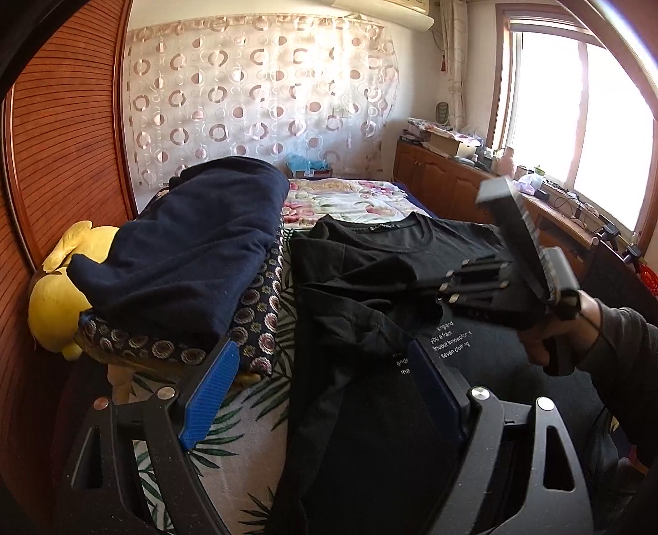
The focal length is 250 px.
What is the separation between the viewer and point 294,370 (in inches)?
7.76

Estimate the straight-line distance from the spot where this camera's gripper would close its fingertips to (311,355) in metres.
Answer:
0.081

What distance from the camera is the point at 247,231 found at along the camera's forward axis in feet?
0.723

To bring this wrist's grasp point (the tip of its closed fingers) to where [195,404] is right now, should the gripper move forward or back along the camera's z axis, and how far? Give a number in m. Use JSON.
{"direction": "back", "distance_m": 0.063}

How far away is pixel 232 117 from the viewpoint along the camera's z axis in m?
1.555

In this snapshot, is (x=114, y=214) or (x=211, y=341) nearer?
(x=211, y=341)

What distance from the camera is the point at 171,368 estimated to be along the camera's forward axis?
148mm

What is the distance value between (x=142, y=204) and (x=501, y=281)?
239.0cm

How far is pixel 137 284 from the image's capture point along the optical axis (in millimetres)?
152

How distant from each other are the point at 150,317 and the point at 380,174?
2.336m

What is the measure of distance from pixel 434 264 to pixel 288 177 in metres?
1.812

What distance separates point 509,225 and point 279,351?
0.208 metres

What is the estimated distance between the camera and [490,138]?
58.34 inches

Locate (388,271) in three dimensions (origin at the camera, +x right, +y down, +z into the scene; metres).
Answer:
(0.069, -0.005, 0.259)

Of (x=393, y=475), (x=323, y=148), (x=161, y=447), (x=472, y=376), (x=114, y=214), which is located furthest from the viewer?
(x=323, y=148)

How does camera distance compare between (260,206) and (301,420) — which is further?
(260,206)

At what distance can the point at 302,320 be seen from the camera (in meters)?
0.228

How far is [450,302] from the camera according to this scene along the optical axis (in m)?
0.205

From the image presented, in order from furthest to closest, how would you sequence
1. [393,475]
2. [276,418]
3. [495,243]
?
[495,243] → [276,418] → [393,475]

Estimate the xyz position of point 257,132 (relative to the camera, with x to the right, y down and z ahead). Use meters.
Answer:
(-0.505, -1.104, 1.689)

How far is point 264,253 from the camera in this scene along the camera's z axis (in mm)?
224

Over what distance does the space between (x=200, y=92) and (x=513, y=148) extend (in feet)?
7.893

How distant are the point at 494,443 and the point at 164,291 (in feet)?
0.609

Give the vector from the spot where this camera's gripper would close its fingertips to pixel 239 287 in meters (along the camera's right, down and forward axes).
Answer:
(-0.060, -0.027, 0.048)

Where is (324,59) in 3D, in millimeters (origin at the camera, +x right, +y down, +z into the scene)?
(12, -1674, 1429)

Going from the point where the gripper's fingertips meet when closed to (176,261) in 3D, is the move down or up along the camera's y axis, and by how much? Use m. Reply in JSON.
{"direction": "up", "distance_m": 0.046}

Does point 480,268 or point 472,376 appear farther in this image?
point 480,268
